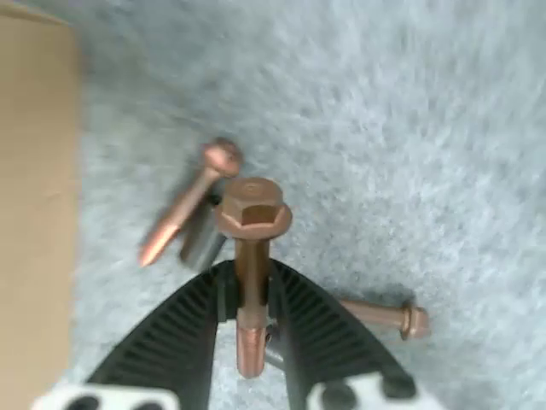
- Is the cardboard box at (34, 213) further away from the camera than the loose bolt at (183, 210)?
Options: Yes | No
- No
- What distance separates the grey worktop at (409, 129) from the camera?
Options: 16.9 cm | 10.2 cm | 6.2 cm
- 16.9 cm
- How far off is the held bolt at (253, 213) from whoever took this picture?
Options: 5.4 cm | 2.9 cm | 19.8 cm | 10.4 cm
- 10.4 cm
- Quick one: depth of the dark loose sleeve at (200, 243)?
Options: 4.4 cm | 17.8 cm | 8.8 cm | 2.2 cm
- 17.8 cm
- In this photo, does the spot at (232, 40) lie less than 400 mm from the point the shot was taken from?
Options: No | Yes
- Yes
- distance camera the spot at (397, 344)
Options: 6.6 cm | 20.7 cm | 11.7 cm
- 20.7 cm
